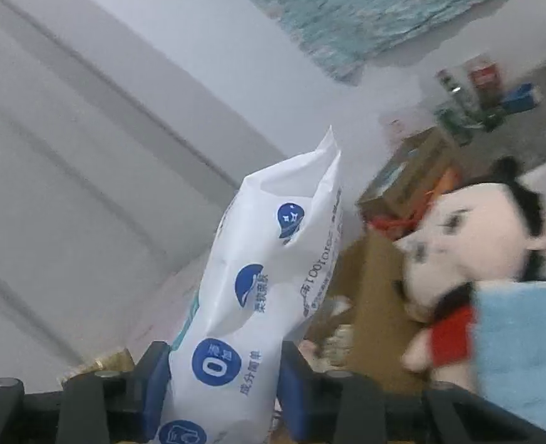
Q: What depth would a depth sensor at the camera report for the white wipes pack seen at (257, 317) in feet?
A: The depth is 0.4 ft.
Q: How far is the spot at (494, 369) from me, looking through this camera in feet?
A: Approximately 0.9 ft.
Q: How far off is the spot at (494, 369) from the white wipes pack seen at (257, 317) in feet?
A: Somewhere around 0.8 ft.
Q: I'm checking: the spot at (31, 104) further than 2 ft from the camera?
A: yes
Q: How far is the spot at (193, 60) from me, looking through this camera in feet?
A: Looks like 4.9 ft.
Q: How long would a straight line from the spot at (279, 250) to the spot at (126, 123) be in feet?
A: Looks like 5.3 ft.
